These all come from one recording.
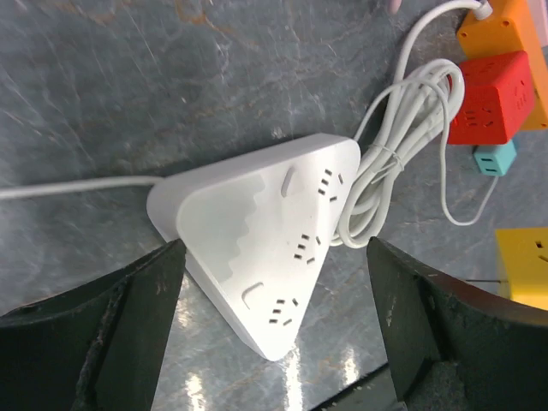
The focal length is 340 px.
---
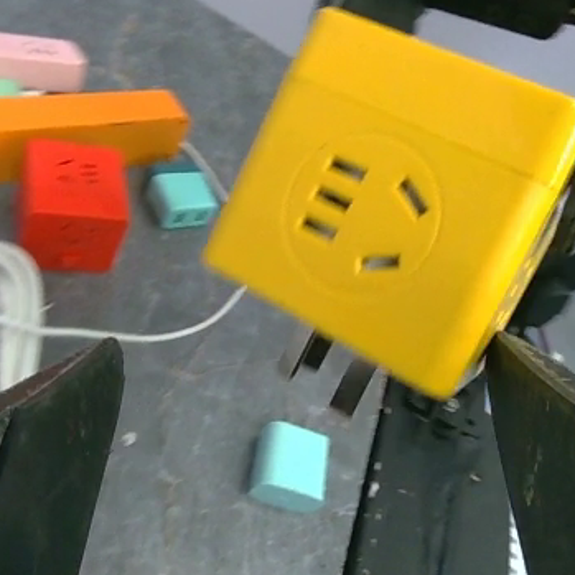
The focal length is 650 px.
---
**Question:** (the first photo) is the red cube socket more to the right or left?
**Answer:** right

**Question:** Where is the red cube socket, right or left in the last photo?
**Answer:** left

